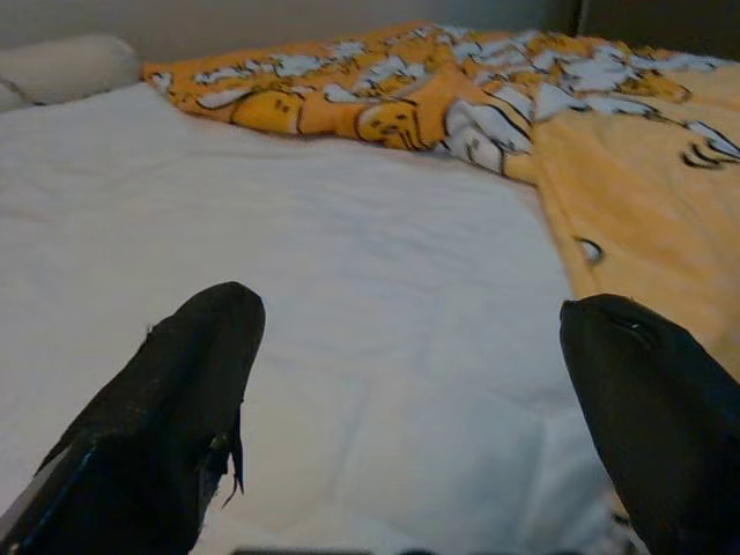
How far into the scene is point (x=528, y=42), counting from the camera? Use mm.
~1098 millimeters.
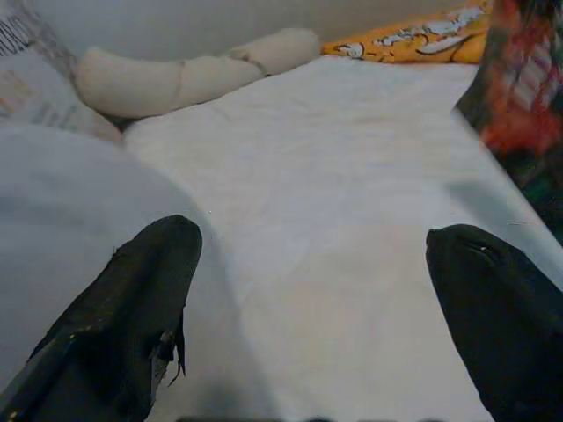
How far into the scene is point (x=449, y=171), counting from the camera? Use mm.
~483 millimeters.
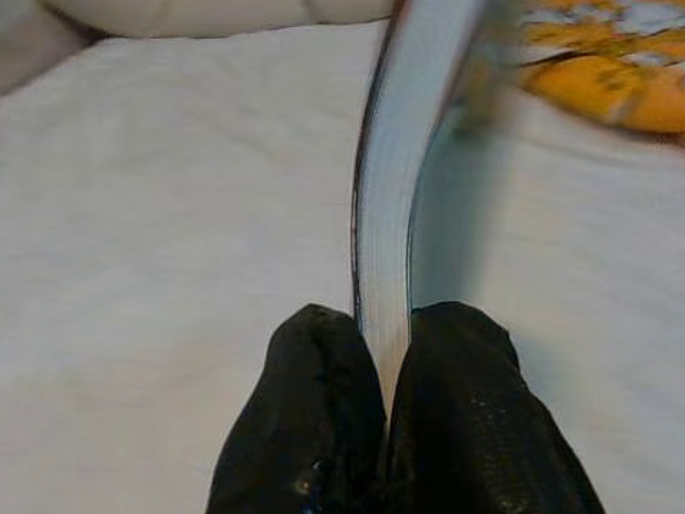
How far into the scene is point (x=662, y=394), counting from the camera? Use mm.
~322 millimeters.
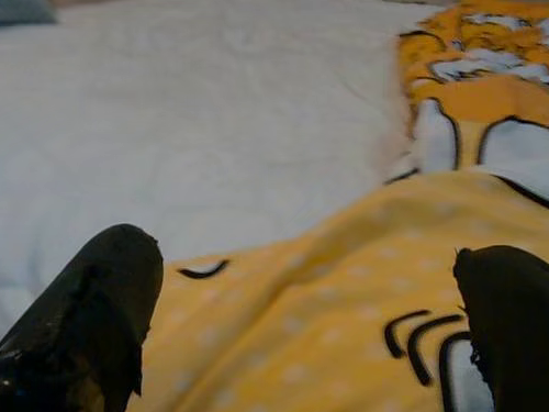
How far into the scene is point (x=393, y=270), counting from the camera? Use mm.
~265 millimeters.
